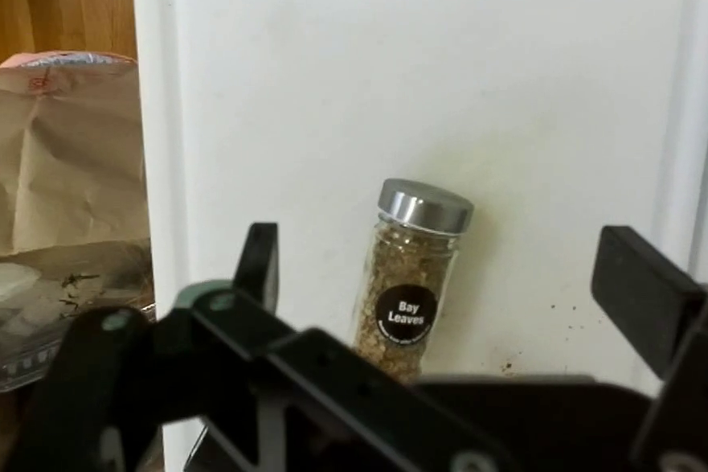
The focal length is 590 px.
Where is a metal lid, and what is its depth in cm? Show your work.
Location: (420, 205)
Opposite edges: (380, 194), (470, 219)
Apparent size = √((470 - 380)² + (219 - 194)²) = 93 px
Physical size ≈ 4.3 cm
Depth = focal length × physical size / apparent size = 590 × 4.3 / 93 = 27.3 cm
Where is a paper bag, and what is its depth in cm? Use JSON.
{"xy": [14, 177], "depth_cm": 49.5}
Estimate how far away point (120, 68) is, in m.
0.737
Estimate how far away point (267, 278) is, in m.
0.130
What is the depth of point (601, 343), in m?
0.324
